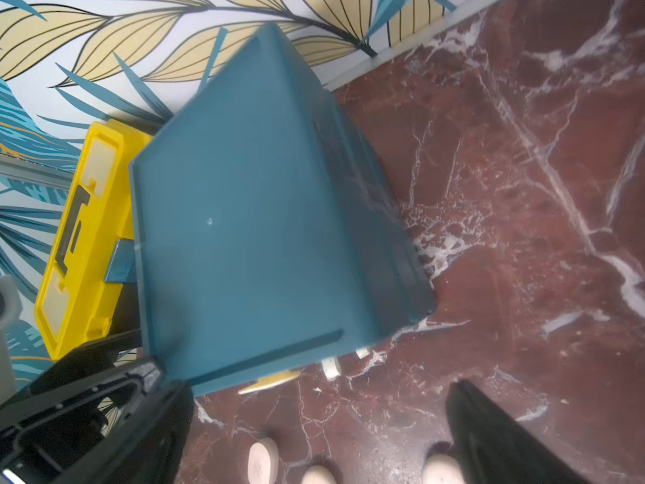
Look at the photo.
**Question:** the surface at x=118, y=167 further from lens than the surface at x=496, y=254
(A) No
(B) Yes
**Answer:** (B)

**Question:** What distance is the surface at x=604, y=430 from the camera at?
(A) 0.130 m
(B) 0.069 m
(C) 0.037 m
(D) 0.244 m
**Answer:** (D)

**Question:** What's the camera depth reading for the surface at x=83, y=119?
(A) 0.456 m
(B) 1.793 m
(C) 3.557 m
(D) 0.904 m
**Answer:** (A)

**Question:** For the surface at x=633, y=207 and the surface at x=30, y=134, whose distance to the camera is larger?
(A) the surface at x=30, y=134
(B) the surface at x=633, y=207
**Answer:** (A)

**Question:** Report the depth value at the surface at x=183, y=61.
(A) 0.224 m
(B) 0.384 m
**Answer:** (B)

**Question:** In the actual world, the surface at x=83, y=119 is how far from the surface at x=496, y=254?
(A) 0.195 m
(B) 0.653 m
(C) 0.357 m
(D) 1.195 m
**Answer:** (B)

